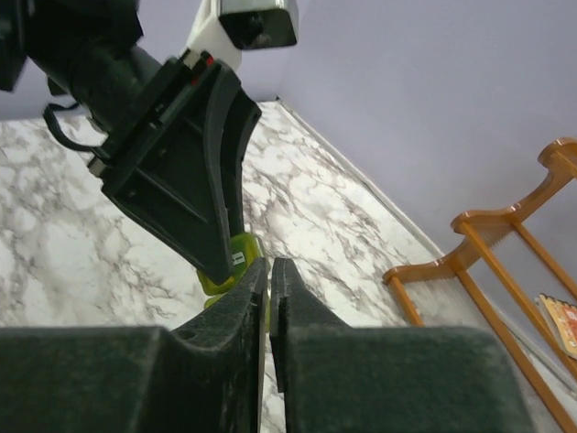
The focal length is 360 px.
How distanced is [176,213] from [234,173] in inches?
2.04

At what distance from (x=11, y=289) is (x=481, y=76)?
0.73m

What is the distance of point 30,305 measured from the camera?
0.39 metres

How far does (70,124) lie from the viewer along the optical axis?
0.60m

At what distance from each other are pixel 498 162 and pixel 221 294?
574mm

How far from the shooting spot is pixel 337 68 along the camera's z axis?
2.622 feet

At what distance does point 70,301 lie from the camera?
0.41 m

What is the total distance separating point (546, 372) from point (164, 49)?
877 mm

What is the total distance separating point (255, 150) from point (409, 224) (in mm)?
351

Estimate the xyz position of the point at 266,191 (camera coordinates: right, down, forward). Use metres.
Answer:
(-0.041, -0.045, 0.657)

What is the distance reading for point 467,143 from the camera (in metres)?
0.64

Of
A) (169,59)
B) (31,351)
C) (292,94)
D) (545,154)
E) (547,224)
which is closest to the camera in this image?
(31,351)

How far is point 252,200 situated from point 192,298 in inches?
8.77

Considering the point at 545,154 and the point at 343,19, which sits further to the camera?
the point at 343,19

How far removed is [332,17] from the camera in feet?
2.54

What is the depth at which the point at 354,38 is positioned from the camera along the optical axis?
29.48 inches

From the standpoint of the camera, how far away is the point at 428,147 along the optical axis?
0.69 m

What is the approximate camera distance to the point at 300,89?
89.6cm

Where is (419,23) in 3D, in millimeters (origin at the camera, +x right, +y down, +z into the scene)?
(234, -347, 644)

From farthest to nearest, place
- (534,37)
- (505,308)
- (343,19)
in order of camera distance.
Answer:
(343,19)
(505,308)
(534,37)

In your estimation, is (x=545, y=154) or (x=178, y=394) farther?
(x=545, y=154)

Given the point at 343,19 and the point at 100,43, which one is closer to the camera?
the point at 100,43

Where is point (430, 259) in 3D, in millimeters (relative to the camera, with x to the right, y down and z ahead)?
(271, 83, 689)
